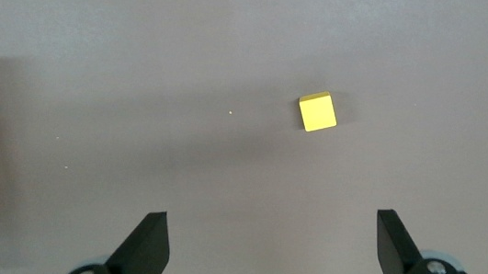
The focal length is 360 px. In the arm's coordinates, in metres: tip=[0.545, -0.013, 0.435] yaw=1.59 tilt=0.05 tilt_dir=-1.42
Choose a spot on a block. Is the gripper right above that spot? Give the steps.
Block: at (317, 109)
Where the gripper would land: (301, 91)
Offset right in the picture ≈ 0.027 m
Offset up in the picture ≈ -0.025 m
Picture right, in the arm's axes = (cos(yaw), sin(yaw)) = (cos(1.59), sin(1.59)) = (-0.019, 1.000)
Picture up, in the arm's axes = (-sin(yaw), cos(yaw)) = (-1.000, -0.019)
Move = offset right × picture right + offset up × picture up = 0.027 × (-0.019, 1.000) + (-0.025) × (-1.000, -0.019) = (0.024, 0.027) m
New position = tip + move = (0.545, -0.013) + (0.024, 0.027) = (0.569, 0.014) m
Length of the move = √(0.024² + 0.027²) = 0.036 m
Lined up (within 0.02 m)? 0.036 ≥ 0.02, so no
